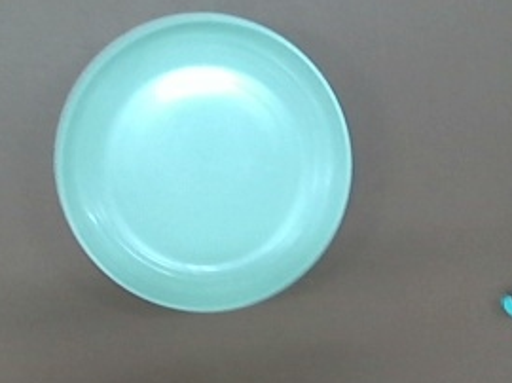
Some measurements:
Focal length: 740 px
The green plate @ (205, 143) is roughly 197 millimeters across.
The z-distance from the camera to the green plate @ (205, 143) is 508 millimeters.
